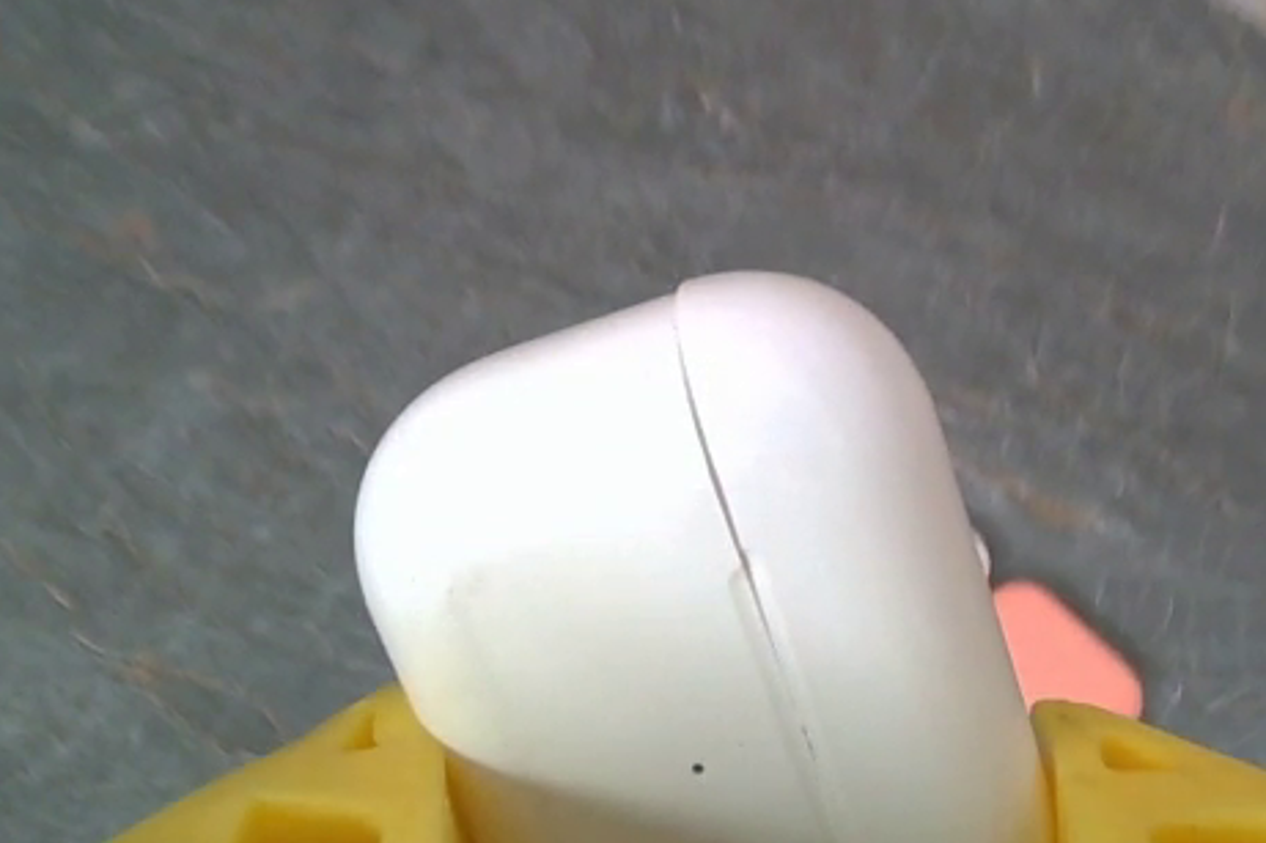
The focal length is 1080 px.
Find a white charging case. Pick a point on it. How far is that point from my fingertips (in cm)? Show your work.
Where the fingertips would meet: at (787, 757), depth ≈ 9.3 cm
White charging case: at (671, 569), depth ≈ 7.1 cm
Ahead = object depth - fingertip depth = 7.1 - 9.3 = -2.2 cm
Right of the fingertips ≈ -0.8 cm
Down from the fingertips ≈ -2.1 cm
Straight-line distance = √(ahead² + right² + down²) = √((-2.2)² + (-0.8)² + (-2.1)²) = 3.1 cm
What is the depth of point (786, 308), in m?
0.077
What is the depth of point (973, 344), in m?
0.414
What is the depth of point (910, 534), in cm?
7.3
